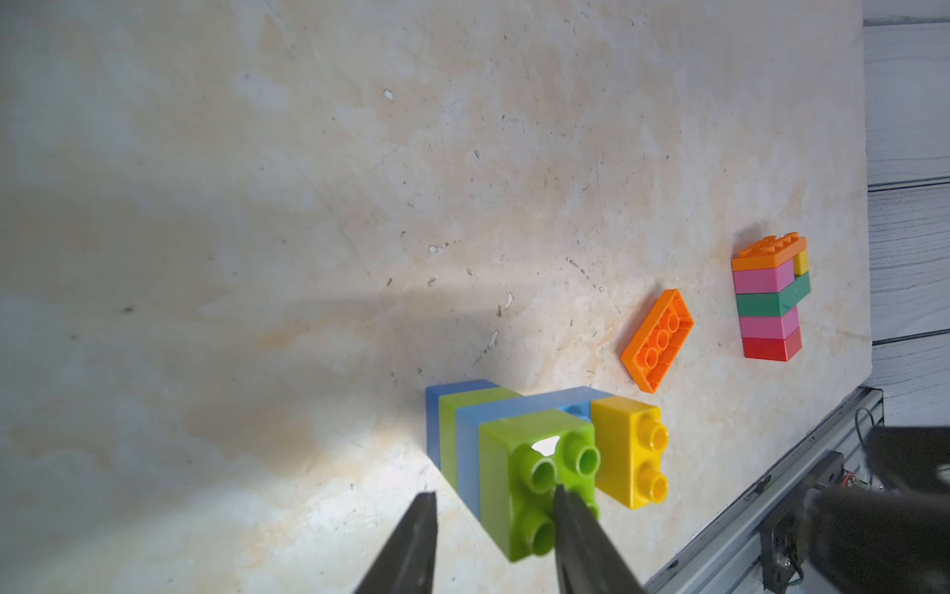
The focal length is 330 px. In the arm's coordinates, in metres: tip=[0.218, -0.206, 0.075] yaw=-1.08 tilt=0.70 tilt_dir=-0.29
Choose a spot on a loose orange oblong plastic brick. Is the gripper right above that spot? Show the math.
Loose orange oblong plastic brick: at (658, 339)
Going straight down, the gripper lands at: (486, 503)
Offset right in the picture ≈ 0.170 m
Offset up in the picture ≈ 0.035 m
Picture right, in the arm's axes = (cos(yaw), sin(yaw)) = (cos(-1.08), sin(-1.08)) = (0.471, -0.882)
Picture up, in the arm's axes = (-sin(yaw), cos(yaw)) = (0.882, 0.471)
Move = offset right × picture right + offset up × picture up = 0.170 × (0.471, -0.882) + 0.035 × (0.882, 0.471) = (0.111, -0.133) m
New position = tip + move = (0.218, -0.206) + (0.111, -0.133) = (0.329, -0.339) m
Length of the move = √(0.111² + (-0.133)²) = 0.173 m
Lined up (within 0.02 m)? 0.173 ≥ 0.02, so no
